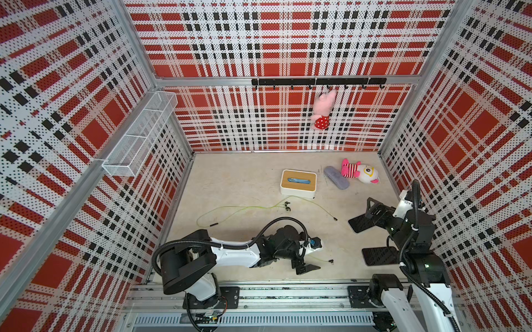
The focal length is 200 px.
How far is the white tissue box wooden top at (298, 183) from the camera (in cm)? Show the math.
Real size ≈ 18.6 cm
Endpoints: (280, 180), (316, 186)
Size in the image = √((316 − 280)² + (186 − 180)²) = 36 px
Depth = focal length × real size / size in the image = 200 × 18.6 / 36 = 103.3 cm
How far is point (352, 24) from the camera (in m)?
0.76
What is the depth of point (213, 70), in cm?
89.0
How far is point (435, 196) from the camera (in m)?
0.86
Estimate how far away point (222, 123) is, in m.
1.13
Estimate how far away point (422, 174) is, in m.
0.94
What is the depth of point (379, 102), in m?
1.03
